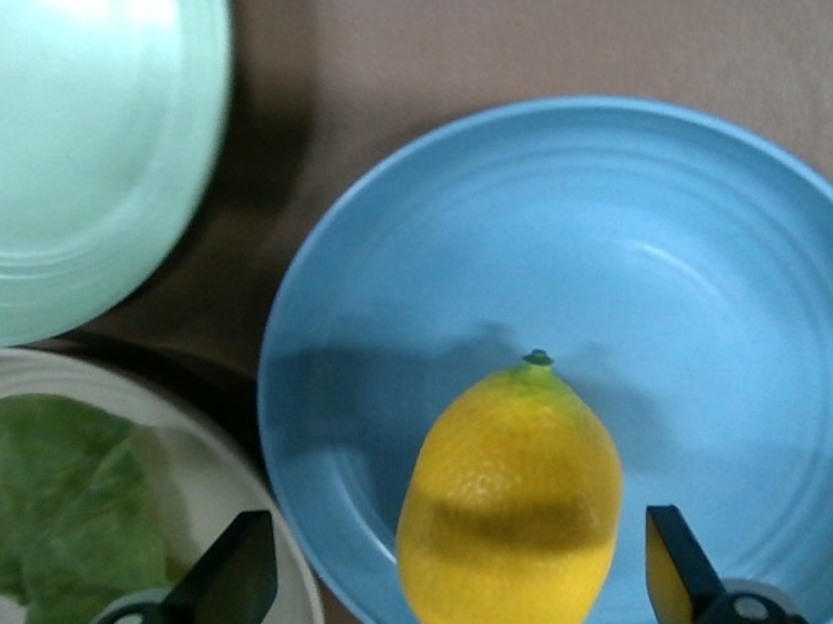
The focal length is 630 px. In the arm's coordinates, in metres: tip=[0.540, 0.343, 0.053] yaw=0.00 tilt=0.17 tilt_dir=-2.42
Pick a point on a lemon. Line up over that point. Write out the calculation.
Lemon: at (508, 524)
Spot straight below the gripper: (462, 515)
Offset right in the picture ~ 0.013 m
Offset up in the picture ~ 0.002 m
Picture right, in the arm's axes = (cos(yaw), sin(yaw)) = (cos(0.00), sin(0.00)) = (1.000, 0.000)
Picture up, in the arm's axes = (-sin(yaw), cos(yaw)) = (0.000, 1.000)
Move = offset right * picture right + offset up * picture up = 0.013 * (1.000, 0.000) + 0.002 * (0.000, 1.000) = (0.013, 0.002) m
Target = tip + move = (0.540, 0.343) + (0.013, 0.002) = (0.553, 0.345) m
Length of the move = sqrt(0.013**2 + 0.002**2) = 0.013 m
Lined up before the move (within 0.02 m)? 0.013 < 0.02, so yes
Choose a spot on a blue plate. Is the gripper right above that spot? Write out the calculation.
Blue plate: at (706, 291)
Spot straight below the gripper: (462, 515)
Offset right in the picture ~ 0.069 m
Offset up in the picture ~ 0.049 m
Picture right, in the arm's axes = (cos(yaw), sin(yaw)) = (cos(0.00), sin(0.00)) = (1.000, 0.000)
Picture up, in the arm's axes = (-sin(yaw), cos(yaw)) = (0.000, 1.000)
Move = offset right * picture right + offset up * picture up = 0.069 * (1.000, 0.000) + 0.049 * (0.000, 1.000) = (0.069, 0.049) m
Target = tip + move = (0.540, 0.343) + (0.069, 0.049) = (0.609, 0.392) m
Length of the move = sqrt(0.069**2 + 0.049**2) = 0.085 m
Lined up (within 0.02 m)? 0.085 >= 0.02, so no
